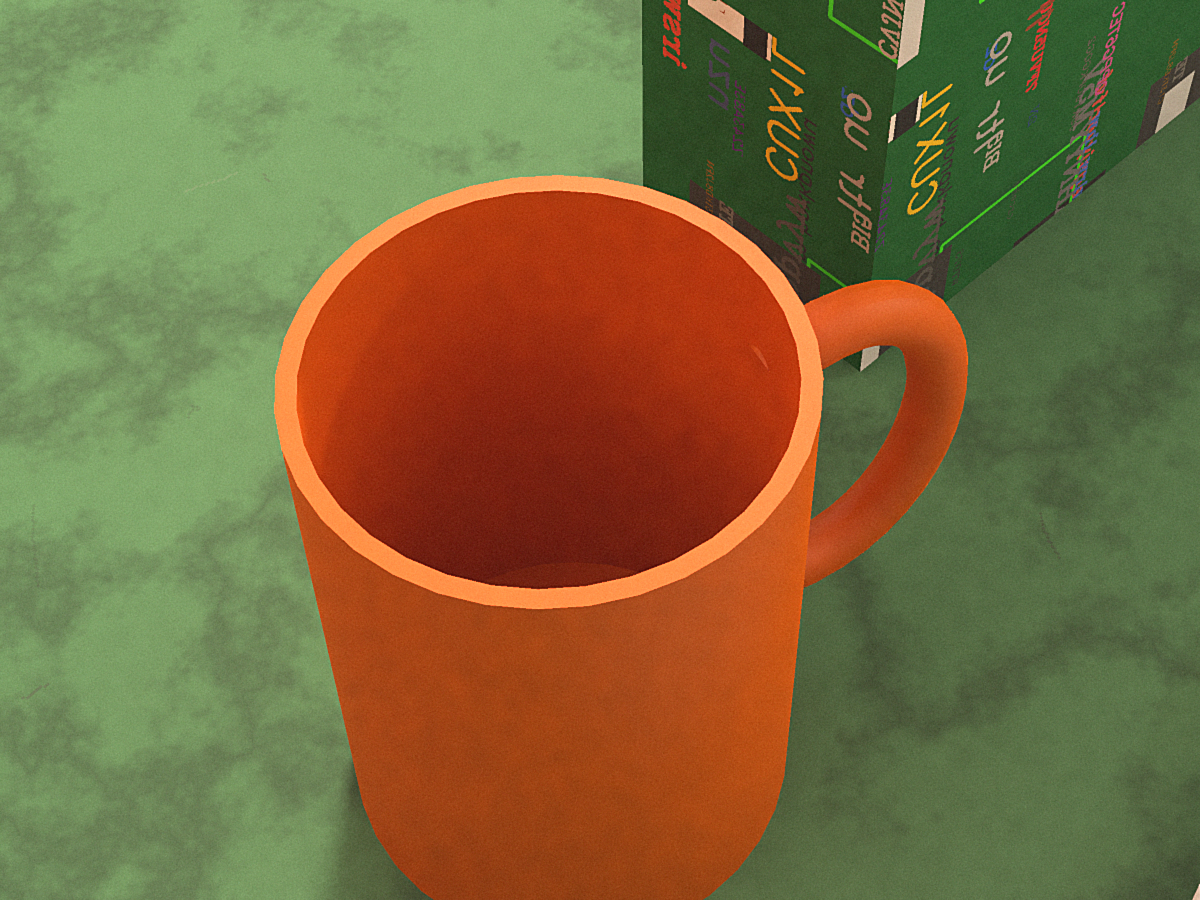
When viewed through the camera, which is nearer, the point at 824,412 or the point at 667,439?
the point at 667,439

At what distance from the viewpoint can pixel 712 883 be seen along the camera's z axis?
14.43 inches

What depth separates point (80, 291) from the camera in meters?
0.451

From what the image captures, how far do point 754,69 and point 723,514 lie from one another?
3.35 inches

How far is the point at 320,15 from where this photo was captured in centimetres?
49.8

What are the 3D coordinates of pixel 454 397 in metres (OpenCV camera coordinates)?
(-0.024, -0.008, 0.357)

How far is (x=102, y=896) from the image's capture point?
37.1cm

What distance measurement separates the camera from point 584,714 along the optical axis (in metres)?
0.304

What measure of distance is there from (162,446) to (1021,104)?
0.176m

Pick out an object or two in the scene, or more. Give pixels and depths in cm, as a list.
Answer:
- mug (580, 462): 37.9 cm

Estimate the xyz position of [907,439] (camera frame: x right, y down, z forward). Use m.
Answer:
(0.051, -0.002, 0.365)

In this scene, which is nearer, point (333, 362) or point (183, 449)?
point (333, 362)

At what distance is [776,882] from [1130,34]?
180 millimetres

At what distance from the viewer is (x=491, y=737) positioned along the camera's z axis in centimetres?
31.1

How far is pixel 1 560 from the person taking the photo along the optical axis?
16.22 inches

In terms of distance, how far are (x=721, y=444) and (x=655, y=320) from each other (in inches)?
1.01

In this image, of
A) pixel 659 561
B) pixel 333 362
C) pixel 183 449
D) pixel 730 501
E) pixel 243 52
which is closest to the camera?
pixel 333 362

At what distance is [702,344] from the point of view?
34.0cm
